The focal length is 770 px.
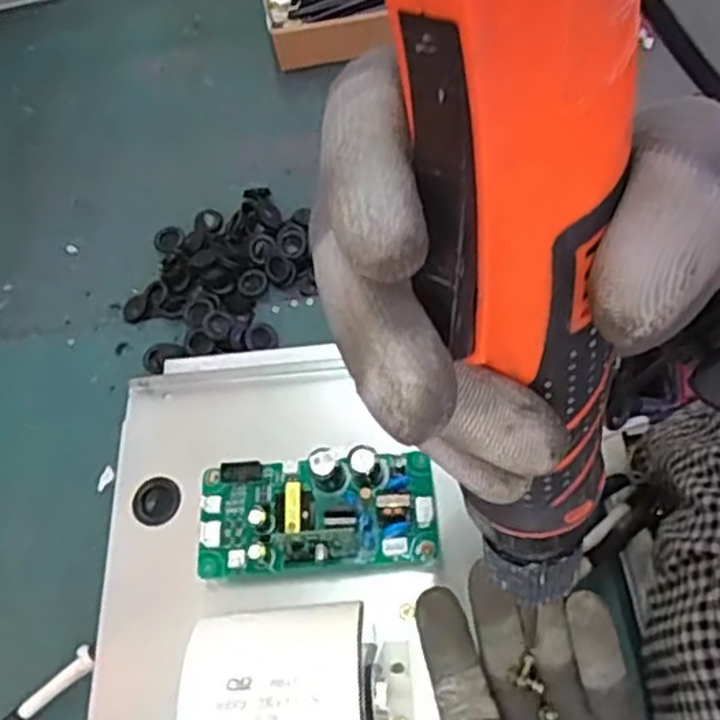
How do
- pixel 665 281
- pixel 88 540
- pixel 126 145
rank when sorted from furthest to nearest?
pixel 126 145 → pixel 88 540 → pixel 665 281

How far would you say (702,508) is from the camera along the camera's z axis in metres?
0.43

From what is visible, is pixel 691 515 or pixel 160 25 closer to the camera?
pixel 691 515

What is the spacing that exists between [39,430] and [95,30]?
441 mm

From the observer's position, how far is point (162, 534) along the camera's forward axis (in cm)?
43.0

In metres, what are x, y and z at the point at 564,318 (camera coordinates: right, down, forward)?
(0.042, -0.009, 0.154)

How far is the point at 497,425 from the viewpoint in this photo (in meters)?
0.16

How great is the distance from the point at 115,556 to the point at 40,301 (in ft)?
1.05

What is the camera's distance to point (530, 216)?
0.436ft

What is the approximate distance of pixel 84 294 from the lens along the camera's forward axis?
668 millimetres

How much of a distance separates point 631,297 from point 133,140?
68.2 centimetres

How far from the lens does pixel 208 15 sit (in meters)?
0.81

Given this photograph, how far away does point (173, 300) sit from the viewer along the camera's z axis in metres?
0.65

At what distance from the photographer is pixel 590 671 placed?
11.73 inches

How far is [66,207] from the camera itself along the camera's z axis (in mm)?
717

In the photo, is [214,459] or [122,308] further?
[122,308]

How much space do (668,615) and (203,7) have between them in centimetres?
73.0

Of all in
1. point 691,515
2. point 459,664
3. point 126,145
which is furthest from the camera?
point 126,145

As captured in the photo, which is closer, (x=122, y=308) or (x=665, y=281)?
(x=665, y=281)

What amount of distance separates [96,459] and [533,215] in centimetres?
53.5

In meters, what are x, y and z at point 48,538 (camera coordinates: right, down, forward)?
(-0.227, 0.128, 0.589)

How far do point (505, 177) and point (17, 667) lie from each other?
552 millimetres

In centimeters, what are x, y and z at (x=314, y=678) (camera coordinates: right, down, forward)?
(-1.7, 12.4, 31.8)
